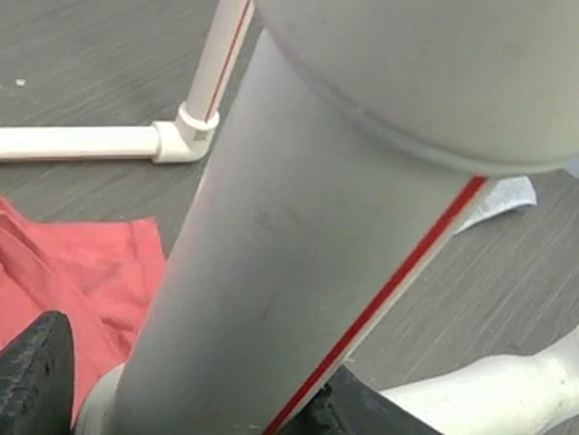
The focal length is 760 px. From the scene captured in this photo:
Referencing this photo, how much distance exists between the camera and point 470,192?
67 mm

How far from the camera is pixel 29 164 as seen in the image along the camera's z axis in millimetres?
565

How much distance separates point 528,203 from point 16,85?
47.2cm

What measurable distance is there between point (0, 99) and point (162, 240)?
187 millimetres

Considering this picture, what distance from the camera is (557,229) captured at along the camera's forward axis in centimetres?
74.6

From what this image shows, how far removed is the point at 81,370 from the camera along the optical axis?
0.45m

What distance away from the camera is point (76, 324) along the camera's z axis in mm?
463

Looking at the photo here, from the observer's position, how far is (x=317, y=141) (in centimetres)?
6.4

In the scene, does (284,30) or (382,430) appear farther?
(382,430)

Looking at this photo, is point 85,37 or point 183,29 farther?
point 183,29

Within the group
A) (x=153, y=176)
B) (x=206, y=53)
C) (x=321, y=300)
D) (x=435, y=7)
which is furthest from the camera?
(x=153, y=176)

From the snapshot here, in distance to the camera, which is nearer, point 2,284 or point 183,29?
point 2,284

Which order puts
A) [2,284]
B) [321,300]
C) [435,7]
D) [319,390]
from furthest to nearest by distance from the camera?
[2,284] → [319,390] → [321,300] → [435,7]

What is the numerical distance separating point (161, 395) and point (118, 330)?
15.84 inches

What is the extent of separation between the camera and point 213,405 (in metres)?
0.10

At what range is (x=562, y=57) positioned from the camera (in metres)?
0.05

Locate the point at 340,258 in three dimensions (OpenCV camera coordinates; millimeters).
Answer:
(4, 4, 72)

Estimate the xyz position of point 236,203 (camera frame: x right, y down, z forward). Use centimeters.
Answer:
(-0.5, -0.1, 7.5)

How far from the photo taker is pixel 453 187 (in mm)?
65

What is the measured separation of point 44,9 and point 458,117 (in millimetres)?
713

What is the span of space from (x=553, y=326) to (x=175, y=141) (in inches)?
13.58

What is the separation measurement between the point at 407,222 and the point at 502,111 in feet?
0.05

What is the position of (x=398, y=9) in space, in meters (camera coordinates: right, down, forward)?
(0.007, -0.014, 0.054)
